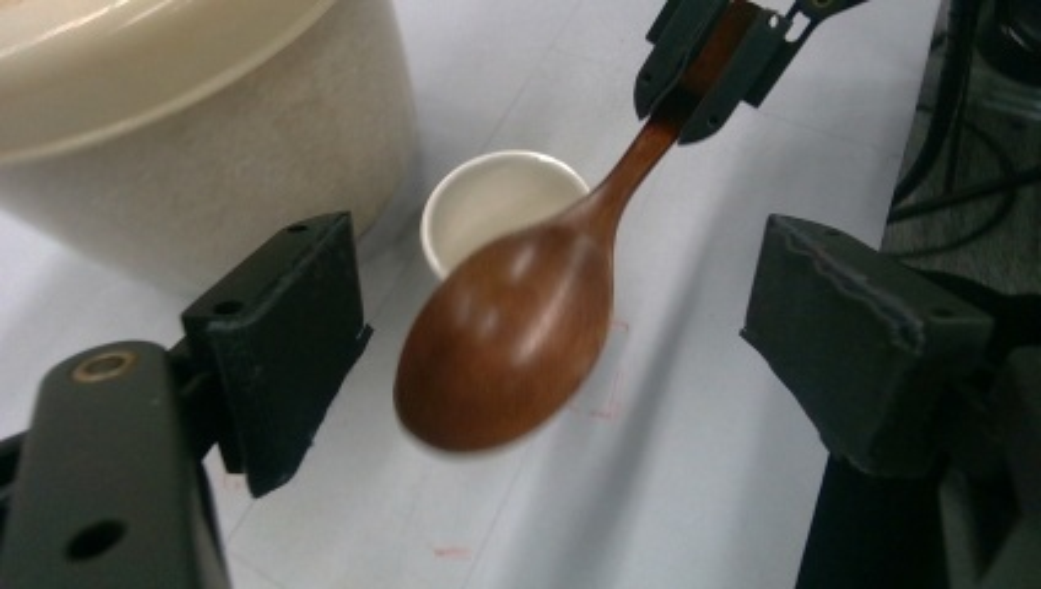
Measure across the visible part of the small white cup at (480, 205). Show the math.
Real size ≈ 5.7 cm
Edges: (423, 238), (559, 160)
Size in pixels = √((559 − 423)² + (238 − 160)²) = 157 px
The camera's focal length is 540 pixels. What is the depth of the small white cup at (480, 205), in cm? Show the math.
Distance from the camera = focal length × real size ÷ size in pixels = 540 × 5.7 ÷ 157 = 19.6 cm
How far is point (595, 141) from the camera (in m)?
0.29
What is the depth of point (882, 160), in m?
0.27
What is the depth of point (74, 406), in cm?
6.1
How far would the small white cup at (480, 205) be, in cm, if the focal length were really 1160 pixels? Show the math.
Distance from the camera = focal length × real size ÷ size in pixels = 1160 × 5.7 ÷ 157 = 42.1 cm
